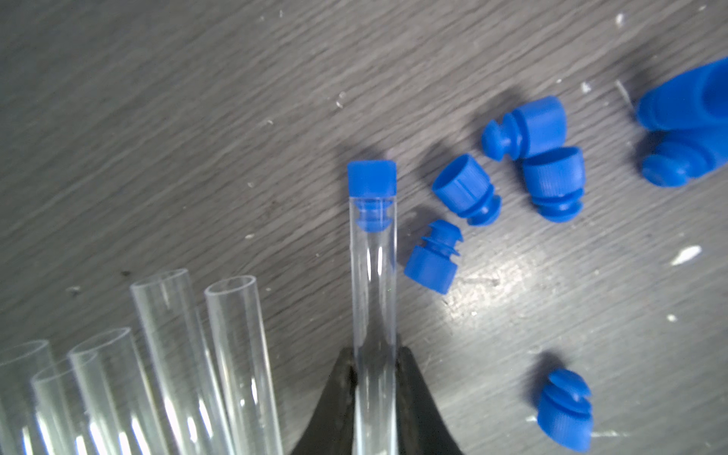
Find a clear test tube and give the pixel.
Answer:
(374, 283)

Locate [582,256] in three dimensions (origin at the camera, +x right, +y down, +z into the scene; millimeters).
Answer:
(79, 12, 92)

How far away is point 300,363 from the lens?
9.7cm

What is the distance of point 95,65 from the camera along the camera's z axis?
83mm

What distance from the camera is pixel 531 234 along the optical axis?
91mm

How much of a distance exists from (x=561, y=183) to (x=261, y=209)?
0.096 m

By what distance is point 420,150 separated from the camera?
0.087 m

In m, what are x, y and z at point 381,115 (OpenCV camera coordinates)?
(0.005, -0.033, 0.085)

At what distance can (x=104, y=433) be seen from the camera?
0.099m

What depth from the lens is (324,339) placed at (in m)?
0.096

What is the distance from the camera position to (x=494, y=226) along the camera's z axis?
91 millimetres

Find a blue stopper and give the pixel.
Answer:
(372, 179)

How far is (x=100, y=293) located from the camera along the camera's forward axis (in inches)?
3.65

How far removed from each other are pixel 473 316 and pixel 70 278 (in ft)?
0.486

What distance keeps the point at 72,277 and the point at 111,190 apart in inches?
1.35

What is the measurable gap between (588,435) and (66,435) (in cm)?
19.4
